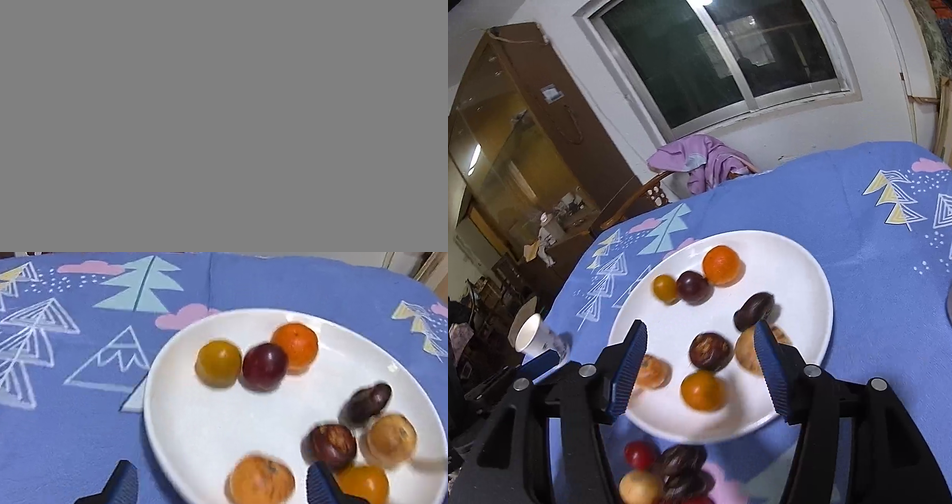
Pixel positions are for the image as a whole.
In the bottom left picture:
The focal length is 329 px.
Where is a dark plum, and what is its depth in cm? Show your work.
Location: (265, 366)
Opposite edges: (263, 392), (266, 342)
Apparent size = sqrt((266 - 263)^2 + (392 - 342)^2) = 50 px
Actual size ≈ 4.2 cm
Distance = focal length * actual size / apparent size = 329 * 4.2 / 50 = 27.6 cm
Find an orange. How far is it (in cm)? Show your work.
Location: (296, 347)
Opposite edges: (286, 323), (309, 366)
Apparent size = sqrt((309 - 286)^2 + (366 - 323)^2) = 49 px
Actual size ≈ 4.6 cm
Distance = focal length * actual size / apparent size = 329 * 4.6 / 49 = 30.9 cm
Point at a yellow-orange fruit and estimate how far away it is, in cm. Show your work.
Location: (218, 363)
Opposite edges: (216, 388), (219, 340)
Apparent size = sqrt((219 - 216)^2 + (388 - 340)^2) = 48 px
Actual size ≈ 4.0 cm
Distance = focal length * actual size / apparent size = 329 * 4.0 / 48 = 27.4 cm
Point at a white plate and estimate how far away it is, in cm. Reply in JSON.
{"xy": [184, 439], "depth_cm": 23.5}
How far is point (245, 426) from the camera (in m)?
0.262
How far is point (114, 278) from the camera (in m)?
0.403
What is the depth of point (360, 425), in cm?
26.3
